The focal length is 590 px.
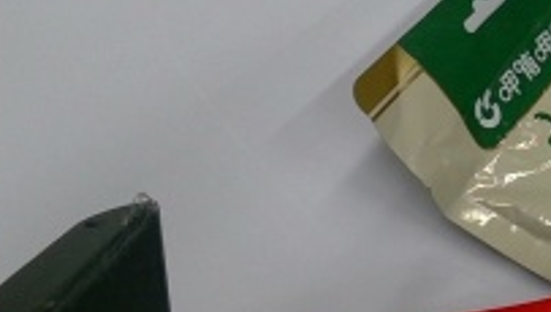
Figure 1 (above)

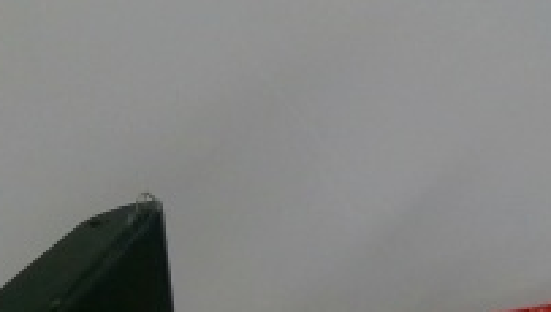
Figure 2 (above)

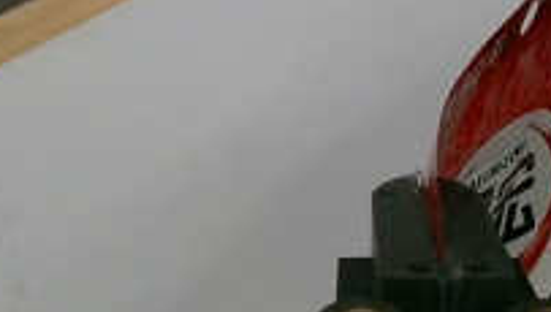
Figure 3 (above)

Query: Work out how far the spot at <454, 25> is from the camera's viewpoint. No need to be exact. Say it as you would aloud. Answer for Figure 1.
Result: Nineteen centimetres.
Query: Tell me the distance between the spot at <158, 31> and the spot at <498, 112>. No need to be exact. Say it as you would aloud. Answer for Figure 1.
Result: Fourteen centimetres.
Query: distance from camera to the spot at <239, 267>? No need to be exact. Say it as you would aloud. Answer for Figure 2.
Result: Twenty centimetres.
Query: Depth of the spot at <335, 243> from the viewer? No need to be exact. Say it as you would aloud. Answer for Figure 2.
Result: Twenty centimetres.
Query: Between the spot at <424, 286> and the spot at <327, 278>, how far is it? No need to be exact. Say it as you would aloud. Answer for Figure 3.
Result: Nineteen centimetres.
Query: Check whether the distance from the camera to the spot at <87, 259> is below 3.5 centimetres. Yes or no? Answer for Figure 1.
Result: No.
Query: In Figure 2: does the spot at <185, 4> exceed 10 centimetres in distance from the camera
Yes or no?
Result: Yes.
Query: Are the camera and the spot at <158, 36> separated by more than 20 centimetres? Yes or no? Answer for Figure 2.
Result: Yes.
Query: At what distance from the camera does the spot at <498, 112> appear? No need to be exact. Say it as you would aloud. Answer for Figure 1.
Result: Nineteen centimetres.
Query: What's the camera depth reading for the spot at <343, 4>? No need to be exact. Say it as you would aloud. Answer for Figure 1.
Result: Twenty-five centimetres.
